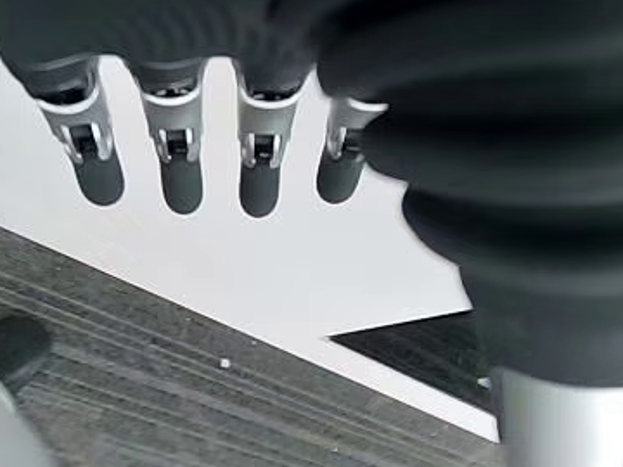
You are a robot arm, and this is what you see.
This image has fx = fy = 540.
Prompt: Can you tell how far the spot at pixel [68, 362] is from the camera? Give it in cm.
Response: 55.9

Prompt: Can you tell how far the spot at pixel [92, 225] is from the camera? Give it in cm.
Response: 50.0

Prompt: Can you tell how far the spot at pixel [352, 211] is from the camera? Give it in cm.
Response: 37.9

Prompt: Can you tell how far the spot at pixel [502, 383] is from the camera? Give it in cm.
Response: 7.9

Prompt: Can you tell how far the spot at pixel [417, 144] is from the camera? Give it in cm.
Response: 6.7

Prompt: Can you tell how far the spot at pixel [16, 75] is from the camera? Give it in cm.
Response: 10.4

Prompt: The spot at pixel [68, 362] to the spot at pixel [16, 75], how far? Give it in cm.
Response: 52.9

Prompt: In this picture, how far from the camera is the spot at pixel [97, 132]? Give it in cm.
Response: 13.8

